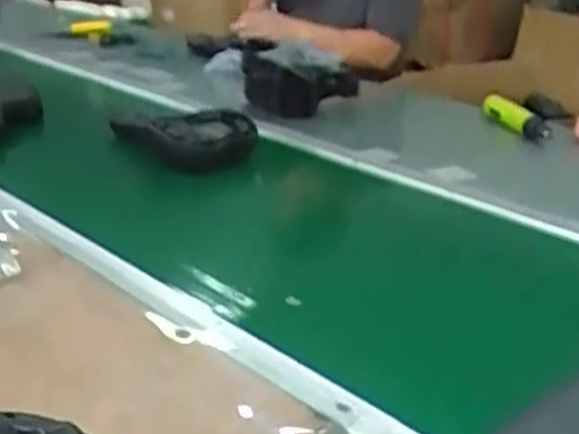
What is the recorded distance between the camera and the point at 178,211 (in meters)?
1.50

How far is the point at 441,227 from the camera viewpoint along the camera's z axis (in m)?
1.24

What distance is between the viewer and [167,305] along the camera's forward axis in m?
0.78

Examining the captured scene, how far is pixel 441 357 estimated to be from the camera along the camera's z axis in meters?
1.40

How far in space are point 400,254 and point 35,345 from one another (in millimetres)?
743

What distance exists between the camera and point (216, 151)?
4.194ft

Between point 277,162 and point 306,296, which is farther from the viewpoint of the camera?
point 306,296

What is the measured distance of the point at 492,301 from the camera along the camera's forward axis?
1.29m

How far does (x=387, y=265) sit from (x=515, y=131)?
1.279 ft

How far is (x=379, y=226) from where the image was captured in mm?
1309

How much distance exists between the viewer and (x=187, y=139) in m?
1.24

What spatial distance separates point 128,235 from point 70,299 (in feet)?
2.95

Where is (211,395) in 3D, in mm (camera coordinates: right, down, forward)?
(-60, 137, 606)

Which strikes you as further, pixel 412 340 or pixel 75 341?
pixel 412 340

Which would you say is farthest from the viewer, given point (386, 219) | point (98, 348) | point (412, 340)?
point (412, 340)

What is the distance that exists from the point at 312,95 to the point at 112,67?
0.50m

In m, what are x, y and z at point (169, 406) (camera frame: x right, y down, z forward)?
(-0.091, 0.144, 0.603)

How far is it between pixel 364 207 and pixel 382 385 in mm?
369

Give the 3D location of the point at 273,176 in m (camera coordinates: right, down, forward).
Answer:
(-0.028, -0.068, 1.344)

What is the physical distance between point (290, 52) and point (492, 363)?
812 mm

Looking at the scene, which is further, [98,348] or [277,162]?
[277,162]

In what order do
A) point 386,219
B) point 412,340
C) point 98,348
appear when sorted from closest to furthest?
point 98,348 < point 386,219 < point 412,340

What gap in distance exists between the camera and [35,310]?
0.77 metres
